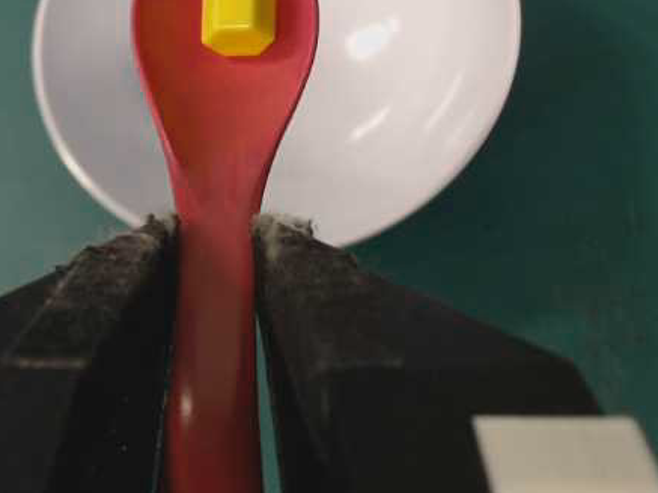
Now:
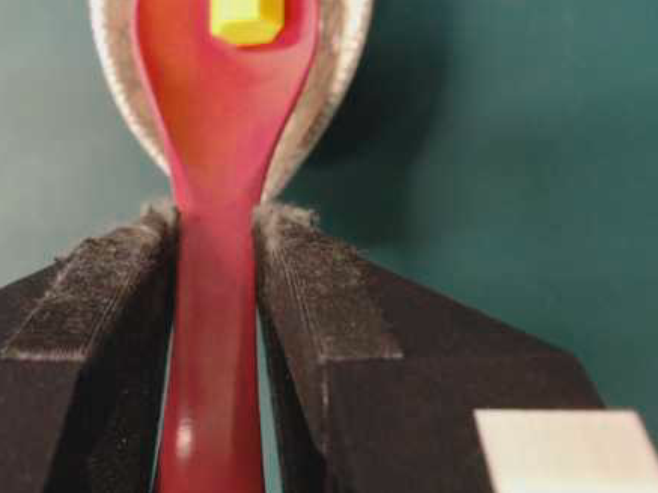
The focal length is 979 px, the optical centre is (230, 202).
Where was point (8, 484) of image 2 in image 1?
on the gripper
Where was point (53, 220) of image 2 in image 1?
out of view
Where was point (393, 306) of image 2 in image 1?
on the gripper
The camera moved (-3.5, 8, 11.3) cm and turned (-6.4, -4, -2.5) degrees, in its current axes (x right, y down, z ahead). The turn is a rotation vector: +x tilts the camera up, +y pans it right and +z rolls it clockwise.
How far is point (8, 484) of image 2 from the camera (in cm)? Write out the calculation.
Match in image 1: it moves with the camera, so can't triangulate
Depth by eye ≈ 7.4 cm
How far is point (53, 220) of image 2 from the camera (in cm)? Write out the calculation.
Match in image 1: out of view, so can't triangulate
Depth by eye ≈ 23.6 cm
